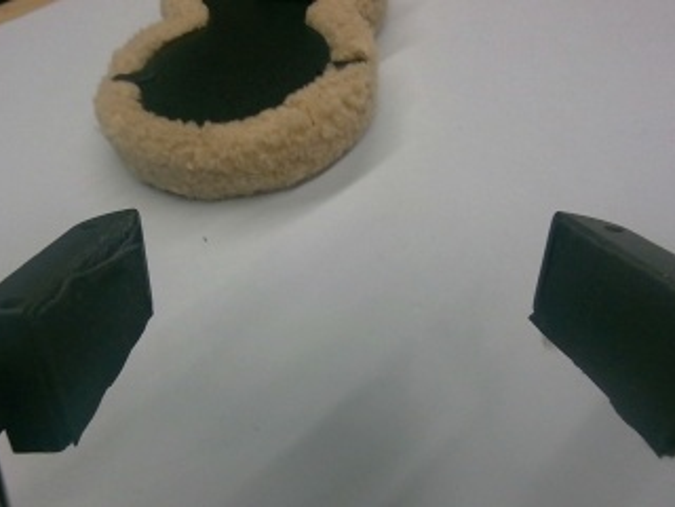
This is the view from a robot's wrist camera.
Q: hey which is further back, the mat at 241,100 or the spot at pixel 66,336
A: the mat at 241,100
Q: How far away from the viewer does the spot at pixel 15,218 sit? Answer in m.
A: 0.198 metres
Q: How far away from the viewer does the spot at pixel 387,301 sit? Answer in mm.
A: 157 millimetres
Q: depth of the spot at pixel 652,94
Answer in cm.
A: 21.2 centimetres
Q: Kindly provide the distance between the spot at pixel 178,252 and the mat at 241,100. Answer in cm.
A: 7.0 centimetres
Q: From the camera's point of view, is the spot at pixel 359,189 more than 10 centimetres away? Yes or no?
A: yes
